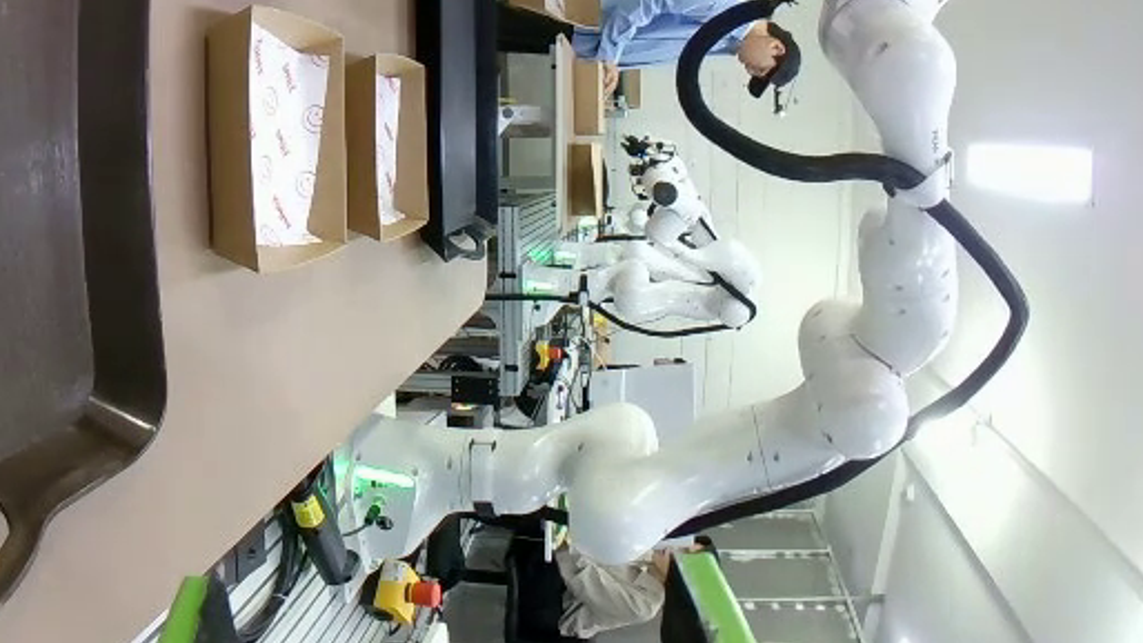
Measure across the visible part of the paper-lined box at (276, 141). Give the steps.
True size: about 15.7 cm
Opposite edges: (273, 9), (280, 269)
Size in pixels = sqrt((280 - 273)^2 + (269 - 9)^2) = 260 px
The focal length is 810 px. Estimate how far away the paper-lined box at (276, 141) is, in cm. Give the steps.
Distance = focal length * true size / size in pixels = 810 * 15.7 / 260 = 48.9 cm
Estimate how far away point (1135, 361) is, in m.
1.974
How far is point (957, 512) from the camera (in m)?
3.196
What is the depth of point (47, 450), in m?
0.289
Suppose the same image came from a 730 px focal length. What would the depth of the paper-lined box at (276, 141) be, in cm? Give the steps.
Distance = focal length * true size / size in pixels = 730 * 15.7 / 260 = 44.1 cm
